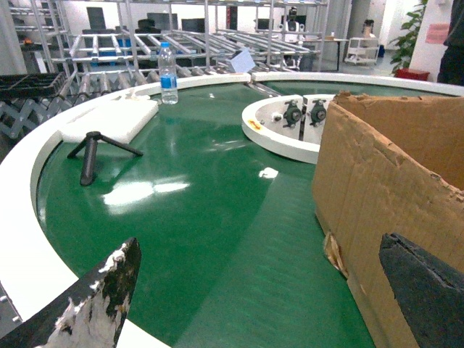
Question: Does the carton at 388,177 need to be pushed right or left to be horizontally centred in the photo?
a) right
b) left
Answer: b

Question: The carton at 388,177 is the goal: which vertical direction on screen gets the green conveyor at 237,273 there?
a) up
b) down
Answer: a

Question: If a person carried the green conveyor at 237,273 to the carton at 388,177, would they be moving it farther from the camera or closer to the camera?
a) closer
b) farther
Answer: a

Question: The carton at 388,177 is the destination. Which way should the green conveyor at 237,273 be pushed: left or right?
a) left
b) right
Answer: b

